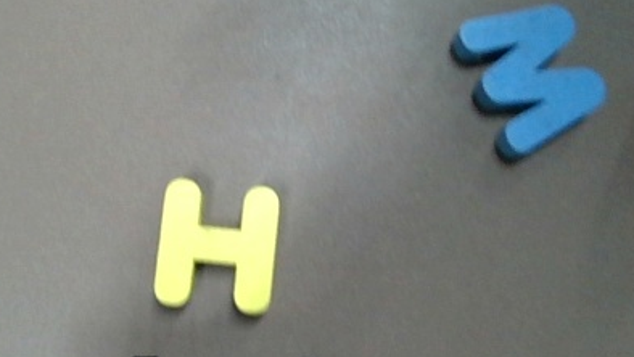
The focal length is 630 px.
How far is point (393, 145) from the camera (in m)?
0.17
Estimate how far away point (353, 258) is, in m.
0.17
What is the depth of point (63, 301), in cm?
16.3
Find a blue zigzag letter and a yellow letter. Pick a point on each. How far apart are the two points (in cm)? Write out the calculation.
Blue zigzag letter: at (528, 37), depth ≈ 16.8 cm
Yellow letter: at (189, 243), depth ≈ 15.9 cm
Offset across the image ≈ 10.6 cm
Depth offset = 16.8 − 15.9 = 0.9 cm
Distance = √(offset across the image² + depth offset²) = √(10.6² + 0.9²) = 10.6 cm
